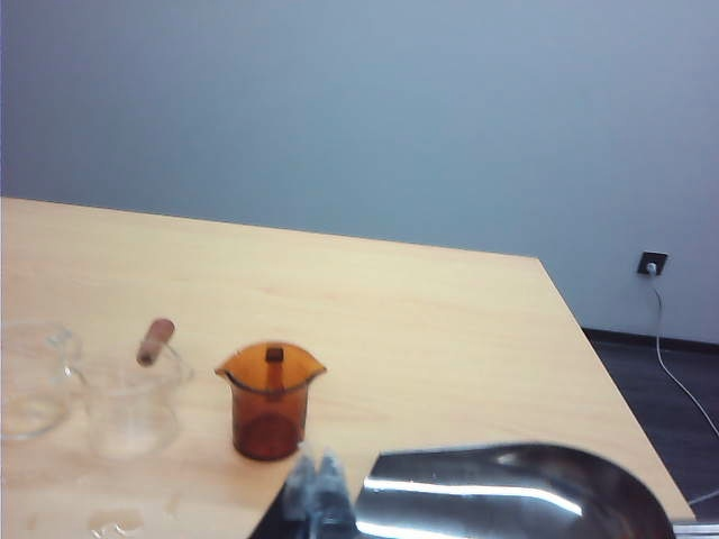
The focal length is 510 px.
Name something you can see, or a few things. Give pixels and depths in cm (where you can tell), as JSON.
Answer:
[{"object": "shiny metal scoop", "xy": [510, 494], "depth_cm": 30.0}, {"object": "cable", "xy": [653, 265]}]

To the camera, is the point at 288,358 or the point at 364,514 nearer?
the point at 364,514

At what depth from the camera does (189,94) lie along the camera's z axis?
1630 millimetres

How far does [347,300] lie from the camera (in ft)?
1.845

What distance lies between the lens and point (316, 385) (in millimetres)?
422

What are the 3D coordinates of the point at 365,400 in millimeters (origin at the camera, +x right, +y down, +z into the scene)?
(0, 107, 412)

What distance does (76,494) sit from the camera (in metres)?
0.306

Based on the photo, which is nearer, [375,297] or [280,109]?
[375,297]

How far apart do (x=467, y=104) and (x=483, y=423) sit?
143.5cm

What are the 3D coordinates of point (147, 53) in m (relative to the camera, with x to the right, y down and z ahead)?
(-0.670, -0.659, 1.576)

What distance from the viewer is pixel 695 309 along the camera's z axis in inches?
77.26

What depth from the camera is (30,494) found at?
30.1cm

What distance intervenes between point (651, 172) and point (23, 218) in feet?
5.910

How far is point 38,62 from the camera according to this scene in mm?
1592

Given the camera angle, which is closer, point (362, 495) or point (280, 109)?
point (362, 495)

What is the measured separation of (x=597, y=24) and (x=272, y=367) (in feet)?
5.403

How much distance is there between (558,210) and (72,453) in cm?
174.7

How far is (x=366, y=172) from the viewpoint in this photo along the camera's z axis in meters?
1.740
